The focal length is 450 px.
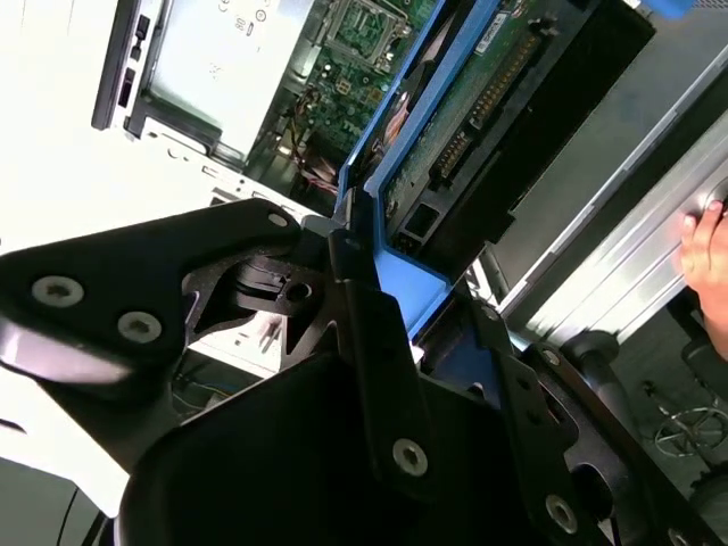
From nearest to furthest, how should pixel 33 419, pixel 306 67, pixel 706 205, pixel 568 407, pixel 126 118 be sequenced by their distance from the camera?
pixel 33 419 → pixel 568 407 → pixel 126 118 → pixel 306 67 → pixel 706 205

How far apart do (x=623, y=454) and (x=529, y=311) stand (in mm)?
282

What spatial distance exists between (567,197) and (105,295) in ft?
1.211

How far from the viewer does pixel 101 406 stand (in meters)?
0.065

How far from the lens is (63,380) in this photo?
0.212ft

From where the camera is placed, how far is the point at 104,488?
0.215 feet

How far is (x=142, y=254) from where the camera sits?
8.0 cm

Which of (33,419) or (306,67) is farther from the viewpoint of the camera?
(306,67)

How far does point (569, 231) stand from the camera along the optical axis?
336 millimetres

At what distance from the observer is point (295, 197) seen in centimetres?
33.3

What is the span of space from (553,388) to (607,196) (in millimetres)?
254

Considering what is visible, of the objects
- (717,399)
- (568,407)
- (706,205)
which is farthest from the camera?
(717,399)

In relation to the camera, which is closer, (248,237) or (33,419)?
(33,419)

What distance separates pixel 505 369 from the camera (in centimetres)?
10.0

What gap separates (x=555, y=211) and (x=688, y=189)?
23.6cm

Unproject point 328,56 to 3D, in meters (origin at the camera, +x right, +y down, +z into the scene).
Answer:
(-0.032, -0.197, 0.411)

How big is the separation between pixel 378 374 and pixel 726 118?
0.555 metres

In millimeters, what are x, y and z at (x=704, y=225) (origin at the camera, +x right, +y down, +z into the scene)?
(374, -49, 486)

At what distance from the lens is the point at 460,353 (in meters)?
0.120

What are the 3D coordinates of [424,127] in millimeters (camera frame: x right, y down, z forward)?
(20, -47, 147)

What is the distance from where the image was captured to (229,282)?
102 mm

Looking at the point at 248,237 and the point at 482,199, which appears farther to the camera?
the point at 482,199

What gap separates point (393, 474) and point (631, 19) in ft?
0.367
